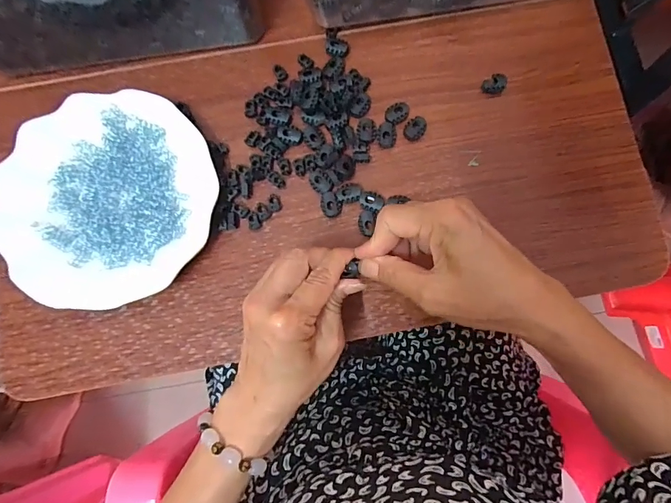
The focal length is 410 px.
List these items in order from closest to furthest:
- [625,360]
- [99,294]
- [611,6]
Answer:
1. [625,360]
2. [99,294]
3. [611,6]

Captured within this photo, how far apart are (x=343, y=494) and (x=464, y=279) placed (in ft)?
0.519

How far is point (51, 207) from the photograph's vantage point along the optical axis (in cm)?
37.5

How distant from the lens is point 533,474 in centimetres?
43.1

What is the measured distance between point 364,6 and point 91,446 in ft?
3.140

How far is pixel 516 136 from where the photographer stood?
358 millimetres

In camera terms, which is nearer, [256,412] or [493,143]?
[256,412]

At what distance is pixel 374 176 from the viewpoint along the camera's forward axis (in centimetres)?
36.8

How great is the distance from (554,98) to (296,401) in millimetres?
346

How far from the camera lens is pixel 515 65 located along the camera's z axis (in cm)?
36.9

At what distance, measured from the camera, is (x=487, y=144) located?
361 millimetres

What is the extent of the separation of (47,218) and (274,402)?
0.851 feet

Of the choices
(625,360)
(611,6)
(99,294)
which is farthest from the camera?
(611,6)

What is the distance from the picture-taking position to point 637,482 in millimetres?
236

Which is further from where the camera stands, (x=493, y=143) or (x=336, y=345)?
(x=493, y=143)

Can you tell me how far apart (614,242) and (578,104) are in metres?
0.133

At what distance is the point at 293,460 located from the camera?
39.1 centimetres

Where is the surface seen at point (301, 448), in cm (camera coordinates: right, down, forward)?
(-3.1, 18.9, 39.7)

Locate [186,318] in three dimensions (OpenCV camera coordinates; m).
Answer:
(-0.126, 0.057, 0.364)

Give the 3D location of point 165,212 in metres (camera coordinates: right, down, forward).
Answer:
(-0.145, -0.033, 0.366)

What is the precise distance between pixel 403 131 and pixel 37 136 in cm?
31.8

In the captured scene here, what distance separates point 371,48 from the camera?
389 millimetres
